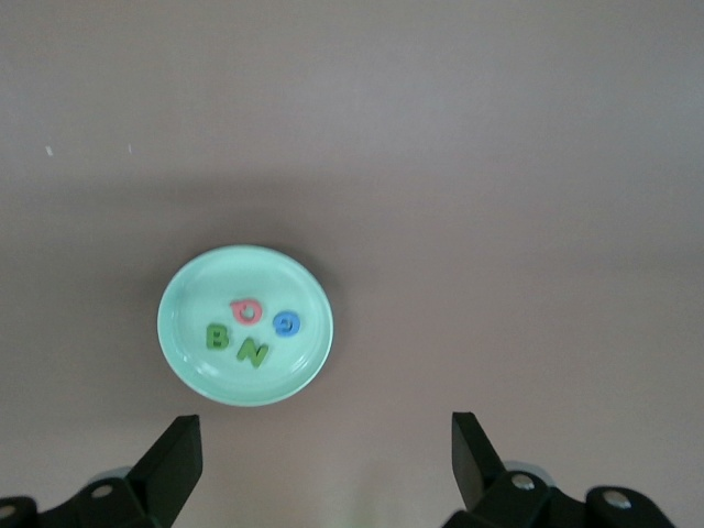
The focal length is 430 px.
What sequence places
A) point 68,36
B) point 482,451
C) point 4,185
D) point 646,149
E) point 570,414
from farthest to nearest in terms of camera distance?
point 570,414 > point 646,149 > point 4,185 > point 68,36 > point 482,451

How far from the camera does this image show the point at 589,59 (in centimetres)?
45.8

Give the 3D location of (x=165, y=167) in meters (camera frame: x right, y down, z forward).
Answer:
(-0.203, -0.105, 0.455)

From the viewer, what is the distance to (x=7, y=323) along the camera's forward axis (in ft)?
1.602

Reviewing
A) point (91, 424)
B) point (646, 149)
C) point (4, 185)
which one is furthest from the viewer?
point (91, 424)

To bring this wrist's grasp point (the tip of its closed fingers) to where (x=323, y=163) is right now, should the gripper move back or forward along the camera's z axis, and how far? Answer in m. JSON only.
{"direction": "forward", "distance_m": 0.303}

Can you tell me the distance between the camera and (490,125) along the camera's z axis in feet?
1.540

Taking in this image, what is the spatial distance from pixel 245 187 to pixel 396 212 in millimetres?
171

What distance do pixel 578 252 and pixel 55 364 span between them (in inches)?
25.52

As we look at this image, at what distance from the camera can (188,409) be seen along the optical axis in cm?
53.9

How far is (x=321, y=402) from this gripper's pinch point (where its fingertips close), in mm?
405

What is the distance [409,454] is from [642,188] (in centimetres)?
45.0

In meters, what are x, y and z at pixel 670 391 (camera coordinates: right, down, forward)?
(0.442, 0.175, 0.589)

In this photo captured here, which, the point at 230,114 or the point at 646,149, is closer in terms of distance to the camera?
the point at 230,114

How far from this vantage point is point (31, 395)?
1.692 ft

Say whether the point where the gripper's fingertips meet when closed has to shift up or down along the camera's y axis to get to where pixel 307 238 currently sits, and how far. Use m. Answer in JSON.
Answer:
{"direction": "up", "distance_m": 0.091}

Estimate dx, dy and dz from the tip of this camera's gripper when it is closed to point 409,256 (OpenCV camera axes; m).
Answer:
(0.076, -0.070, 0.341)

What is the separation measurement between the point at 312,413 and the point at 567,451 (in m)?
0.369

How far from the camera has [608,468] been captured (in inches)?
24.39

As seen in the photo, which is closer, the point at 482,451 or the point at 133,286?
the point at 482,451

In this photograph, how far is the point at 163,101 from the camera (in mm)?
437

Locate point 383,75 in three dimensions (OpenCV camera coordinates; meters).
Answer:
(0.030, -0.201, 0.447)

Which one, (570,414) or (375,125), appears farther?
(570,414)

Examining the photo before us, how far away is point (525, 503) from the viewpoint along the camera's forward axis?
0.096 m

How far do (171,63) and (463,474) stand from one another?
1.499 ft

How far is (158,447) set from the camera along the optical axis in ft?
0.407

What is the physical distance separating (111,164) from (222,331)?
22.0 centimetres
